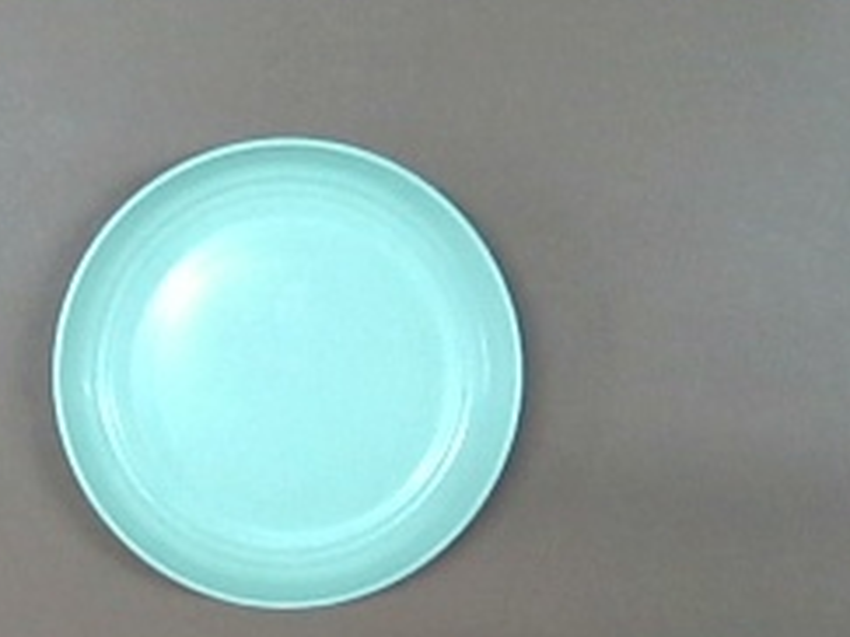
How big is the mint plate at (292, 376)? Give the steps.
Actual size ≈ 19.9 cm
Edge pixels: (288, 138), (288, 607)
Apparent size = 607 - 138 = 469 px
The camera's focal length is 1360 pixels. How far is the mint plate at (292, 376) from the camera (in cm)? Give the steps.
Distance from the camera = focal length · actual size / apparent size = 1360 · 19.9 / 469 = 57.7 cm
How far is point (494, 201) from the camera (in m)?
0.59
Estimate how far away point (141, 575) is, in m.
0.62
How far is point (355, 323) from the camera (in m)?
0.59
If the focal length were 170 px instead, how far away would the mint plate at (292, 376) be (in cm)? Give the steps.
Distance from the camera = focal length · actual size / apparent size = 170 · 19.9 / 469 = 7.2 cm
